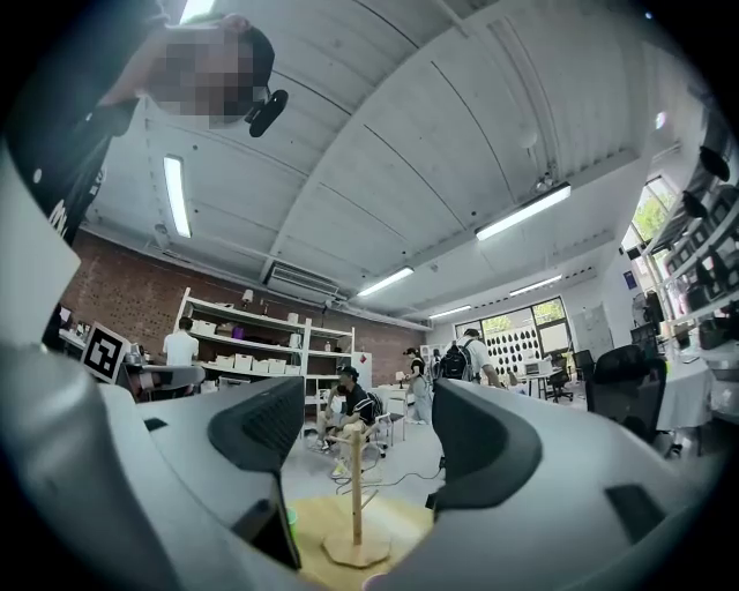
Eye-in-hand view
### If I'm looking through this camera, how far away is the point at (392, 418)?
roughly 2.30 m

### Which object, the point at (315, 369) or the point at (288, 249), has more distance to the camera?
the point at (315, 369)

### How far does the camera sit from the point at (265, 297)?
roughly 3.31 m

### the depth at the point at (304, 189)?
roughly 1.54 m

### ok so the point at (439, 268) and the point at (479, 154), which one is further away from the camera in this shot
the point at (439, 268)

